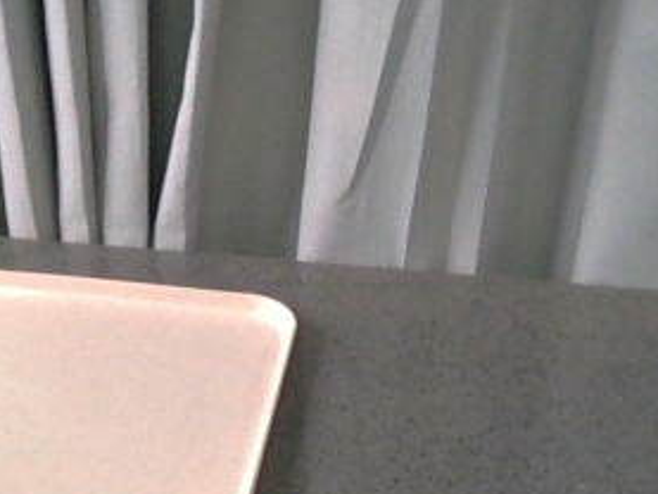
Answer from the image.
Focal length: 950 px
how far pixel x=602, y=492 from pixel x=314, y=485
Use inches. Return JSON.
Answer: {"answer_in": 5.6}
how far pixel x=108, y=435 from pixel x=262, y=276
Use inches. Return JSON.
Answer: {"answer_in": 7.9}
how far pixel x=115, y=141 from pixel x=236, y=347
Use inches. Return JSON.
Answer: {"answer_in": 7.1}
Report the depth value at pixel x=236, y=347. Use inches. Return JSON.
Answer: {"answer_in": 22.5}
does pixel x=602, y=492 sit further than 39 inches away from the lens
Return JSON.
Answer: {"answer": false}
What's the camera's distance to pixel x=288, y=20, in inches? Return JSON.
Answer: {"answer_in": 24.6}
